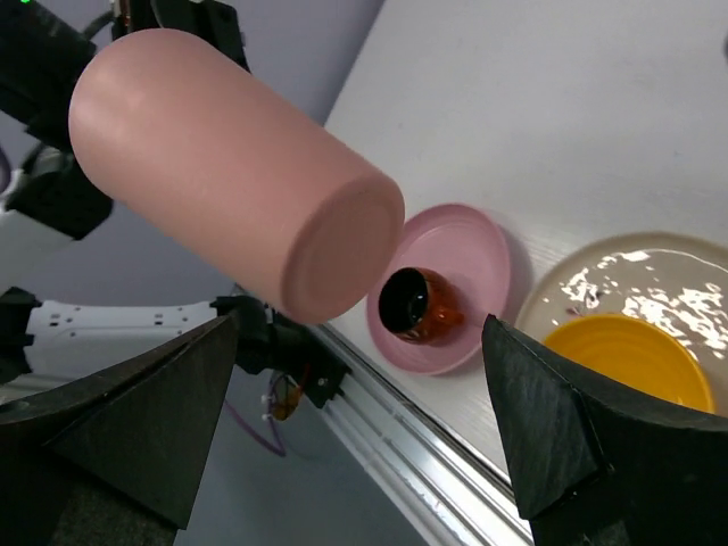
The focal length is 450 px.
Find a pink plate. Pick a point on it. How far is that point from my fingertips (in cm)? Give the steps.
Where the fingertips would meet: at (357, 326), depth ~ 14.9 cm
Pink plate: at (451, 239), depth ~ 52.7 cm
Forward = object depth - fingertip depth = 52.7 - 14.9 = 37.8 cm
Right of the fingertips ~ 9.7 cm
Down from the fingertips ~ -5.5 cm
Straight-line distance = sqrt(forward**2 + right**2 + down**2) = sqrt(37.8**2 + 9.7**2 + (-5.5)**2) = 39.4 cm
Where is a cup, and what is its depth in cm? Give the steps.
Location: (418, 302)
Edges: (401, 268), (433, 340)
Span in pixels = sqrt((433 - 401)**2 + (340 - 268)**2) = 79 px
True span ~ 8.3 cm
Depth = focal length * true span / span in pixels = 450 * 8.3 / 79 = 47.3 cm
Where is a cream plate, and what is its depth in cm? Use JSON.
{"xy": [666, 279], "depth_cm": 35.1}
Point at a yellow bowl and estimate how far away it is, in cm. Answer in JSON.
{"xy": [622, 347], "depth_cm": 32.9}
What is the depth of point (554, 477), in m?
0.09
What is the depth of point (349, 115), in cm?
78.3
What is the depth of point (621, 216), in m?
0.40
